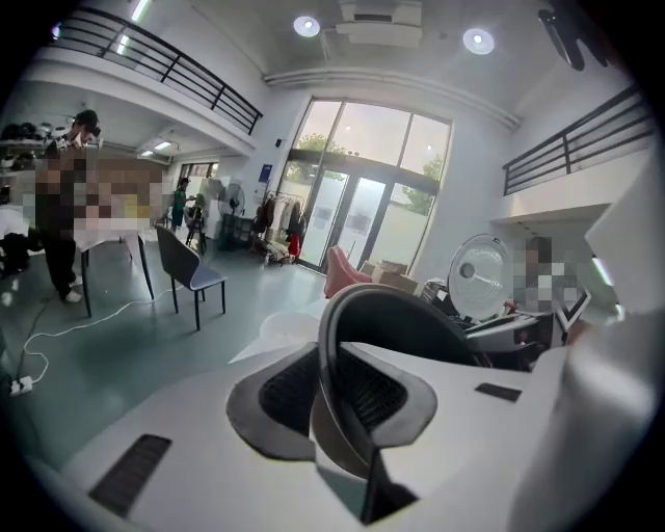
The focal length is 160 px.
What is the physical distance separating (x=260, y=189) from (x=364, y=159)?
2.41m

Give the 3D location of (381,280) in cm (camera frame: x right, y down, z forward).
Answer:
(68.7, 16.9, 188.3)

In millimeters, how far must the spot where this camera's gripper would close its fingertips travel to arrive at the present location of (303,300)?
2134

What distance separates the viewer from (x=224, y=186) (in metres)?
3.16

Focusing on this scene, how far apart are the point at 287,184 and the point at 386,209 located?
7.671 feet

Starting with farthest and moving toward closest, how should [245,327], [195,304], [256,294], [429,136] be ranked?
[429,136]
[256,294]
[245,327]
[195,304]

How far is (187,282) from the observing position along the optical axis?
85.4cm

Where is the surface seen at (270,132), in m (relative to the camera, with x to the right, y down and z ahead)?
(-1.358, -3.262, 2.985)

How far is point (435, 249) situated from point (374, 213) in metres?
1.39

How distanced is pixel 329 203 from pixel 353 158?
1.10 metres

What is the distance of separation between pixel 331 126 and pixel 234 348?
4.44 meters

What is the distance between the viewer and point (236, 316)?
4.621 ft

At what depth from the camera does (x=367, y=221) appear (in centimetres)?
309.9

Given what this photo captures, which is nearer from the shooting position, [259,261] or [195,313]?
[195,313]

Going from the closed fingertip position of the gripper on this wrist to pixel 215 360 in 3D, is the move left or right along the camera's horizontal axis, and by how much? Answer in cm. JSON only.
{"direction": "left", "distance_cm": 80.9}

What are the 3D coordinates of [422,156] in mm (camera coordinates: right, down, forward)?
(1979, -2284, 2542)

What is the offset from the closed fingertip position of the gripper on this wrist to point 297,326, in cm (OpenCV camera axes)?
(-9.1, 12.0, 31.8)

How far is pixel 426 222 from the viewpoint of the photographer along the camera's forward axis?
9.056 feet

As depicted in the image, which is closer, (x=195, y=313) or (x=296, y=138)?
(x=195, y=313)

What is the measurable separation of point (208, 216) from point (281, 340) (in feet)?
14.31

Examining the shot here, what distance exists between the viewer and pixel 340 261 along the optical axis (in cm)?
173.2

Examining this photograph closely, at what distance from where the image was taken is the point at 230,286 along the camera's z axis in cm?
186.2

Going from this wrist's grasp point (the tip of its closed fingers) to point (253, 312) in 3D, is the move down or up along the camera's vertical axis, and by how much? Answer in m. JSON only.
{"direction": "down", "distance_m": 0.442}

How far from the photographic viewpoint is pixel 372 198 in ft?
9.85

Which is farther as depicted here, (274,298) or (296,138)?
(296,138)

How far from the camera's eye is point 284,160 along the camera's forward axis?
3.21 metres

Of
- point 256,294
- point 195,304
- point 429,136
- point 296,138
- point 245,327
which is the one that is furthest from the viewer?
point 296,138
